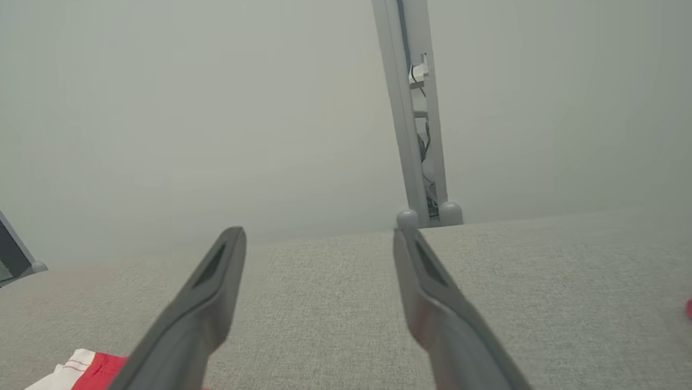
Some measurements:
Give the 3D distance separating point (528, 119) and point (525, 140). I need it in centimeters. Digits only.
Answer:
3.5
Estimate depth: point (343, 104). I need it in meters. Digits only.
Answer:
0.619
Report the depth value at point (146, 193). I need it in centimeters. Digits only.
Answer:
75.3
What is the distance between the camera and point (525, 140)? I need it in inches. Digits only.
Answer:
24.0
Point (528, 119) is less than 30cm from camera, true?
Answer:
no
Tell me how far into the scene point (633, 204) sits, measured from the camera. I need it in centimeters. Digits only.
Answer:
62.9
